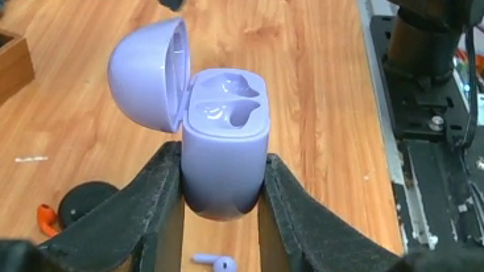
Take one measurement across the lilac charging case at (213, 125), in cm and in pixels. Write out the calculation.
Actual span ≈ 4.7 cm
Edges: (144, 27), (259, 190)
Span in the image = sqrt((259 - 144)^2 + (190 - 27)^2) = 199 px
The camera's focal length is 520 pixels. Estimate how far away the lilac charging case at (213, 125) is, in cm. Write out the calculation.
Depth = focal length * actual span / span in the image = 520 * 4.7 / 199 = 12.3 cm
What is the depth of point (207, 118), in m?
0.12
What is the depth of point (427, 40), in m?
0.47
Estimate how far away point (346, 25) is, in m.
0.60
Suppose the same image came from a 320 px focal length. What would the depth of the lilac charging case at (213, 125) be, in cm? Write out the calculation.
Depth = focal length * actual span / span in the image = 320 * 4.7 / 199 = 7.6 cm
